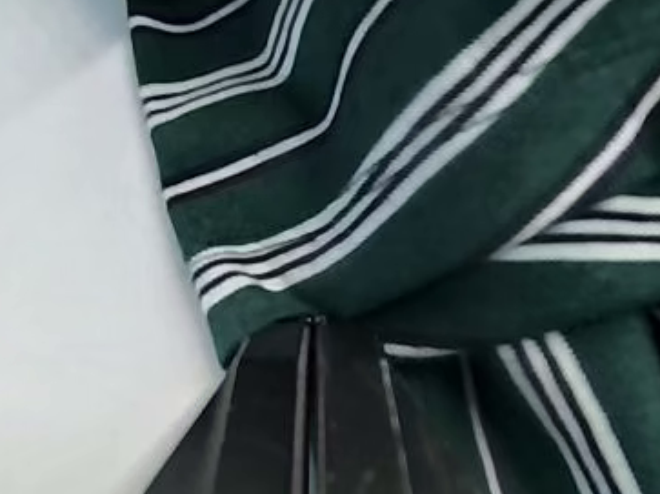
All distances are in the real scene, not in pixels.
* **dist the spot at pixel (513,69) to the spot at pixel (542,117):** 0.3 inches.
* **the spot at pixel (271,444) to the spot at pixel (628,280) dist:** 2.0 inches.
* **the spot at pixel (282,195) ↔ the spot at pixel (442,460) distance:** 2.2 inches.
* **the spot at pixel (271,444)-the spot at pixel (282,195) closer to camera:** The spot at pixel (271,444).
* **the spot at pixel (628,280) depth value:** 3.0 inches.
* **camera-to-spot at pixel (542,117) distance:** 2.9 inches.
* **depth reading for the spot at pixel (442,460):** 2.4 inches.
